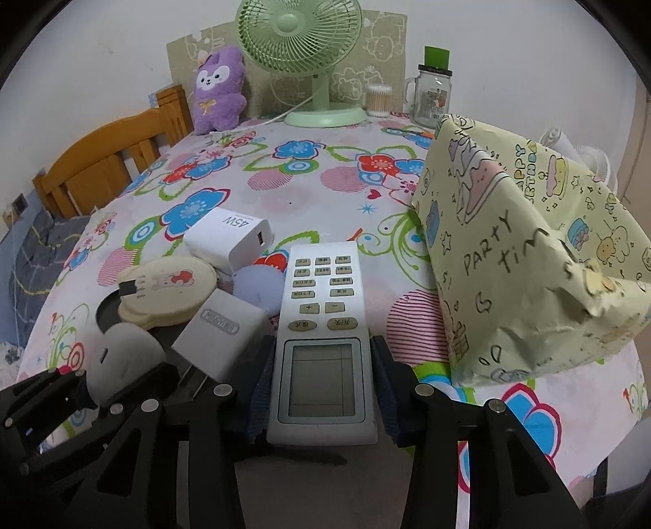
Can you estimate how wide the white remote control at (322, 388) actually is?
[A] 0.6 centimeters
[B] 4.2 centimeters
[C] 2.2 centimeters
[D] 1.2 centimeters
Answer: [B] 4.2 centimeters
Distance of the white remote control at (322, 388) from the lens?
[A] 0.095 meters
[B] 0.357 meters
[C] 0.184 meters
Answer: [A] 0.095 meters
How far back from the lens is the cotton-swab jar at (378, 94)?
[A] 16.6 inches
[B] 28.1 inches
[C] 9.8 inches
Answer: [A] 16.6 inches
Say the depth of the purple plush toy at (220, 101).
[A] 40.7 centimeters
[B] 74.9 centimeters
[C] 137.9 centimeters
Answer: [A] 40.7 centimeters
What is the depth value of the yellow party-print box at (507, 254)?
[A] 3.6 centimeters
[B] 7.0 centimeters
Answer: [B] 7.0 centimeters
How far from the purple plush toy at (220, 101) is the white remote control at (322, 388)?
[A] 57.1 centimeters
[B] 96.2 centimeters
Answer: [A] 57.1 centimeters
